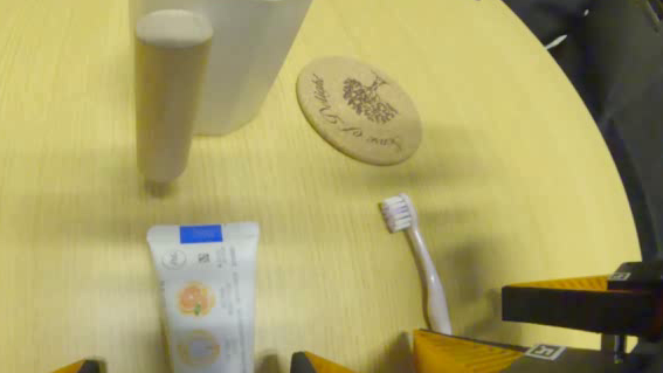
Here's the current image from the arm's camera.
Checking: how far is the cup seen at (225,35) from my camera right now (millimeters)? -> 135
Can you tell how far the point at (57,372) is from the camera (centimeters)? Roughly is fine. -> 10
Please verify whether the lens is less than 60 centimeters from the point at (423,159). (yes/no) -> Yes.
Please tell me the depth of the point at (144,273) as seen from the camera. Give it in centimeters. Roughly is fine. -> 15
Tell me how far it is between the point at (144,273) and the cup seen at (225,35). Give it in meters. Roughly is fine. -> 0.13
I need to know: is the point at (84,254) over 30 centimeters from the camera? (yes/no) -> No.
